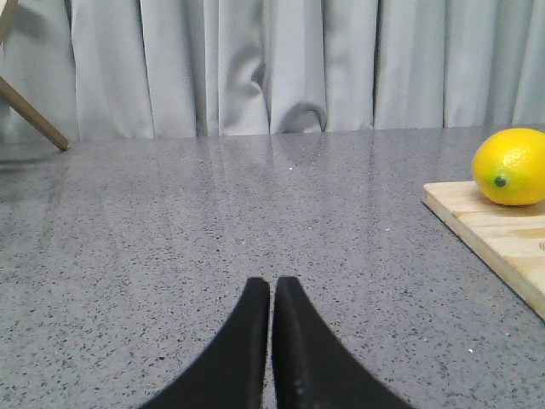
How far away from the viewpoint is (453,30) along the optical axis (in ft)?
2.28

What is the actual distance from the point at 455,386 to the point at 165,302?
0.18 m

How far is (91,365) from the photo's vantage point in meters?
0.23

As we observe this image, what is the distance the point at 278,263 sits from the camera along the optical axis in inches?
12.63

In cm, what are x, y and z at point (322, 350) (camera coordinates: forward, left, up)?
(7.8, -0.9, -3.0)

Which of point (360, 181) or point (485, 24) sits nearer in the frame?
point (360, 181)

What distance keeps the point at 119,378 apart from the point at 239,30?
1.895ft

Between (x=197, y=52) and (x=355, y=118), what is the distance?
0.948ft

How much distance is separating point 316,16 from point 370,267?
48.4 cm

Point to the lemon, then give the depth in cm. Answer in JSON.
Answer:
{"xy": [510, 166], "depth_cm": 32.7}

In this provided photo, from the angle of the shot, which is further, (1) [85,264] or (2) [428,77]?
(2) [428,77]

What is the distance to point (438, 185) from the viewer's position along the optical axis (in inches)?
16.35

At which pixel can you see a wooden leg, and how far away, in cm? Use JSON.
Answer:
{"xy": [34, 115], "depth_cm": 59.6}

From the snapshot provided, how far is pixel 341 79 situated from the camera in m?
0.71

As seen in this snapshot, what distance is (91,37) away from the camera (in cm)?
66.6

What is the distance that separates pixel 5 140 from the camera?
744 mm

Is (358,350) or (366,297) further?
(366,297)

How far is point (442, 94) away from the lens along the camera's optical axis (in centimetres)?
72.5

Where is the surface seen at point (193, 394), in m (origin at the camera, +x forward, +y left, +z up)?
(0.064, 0.012, -0.031)
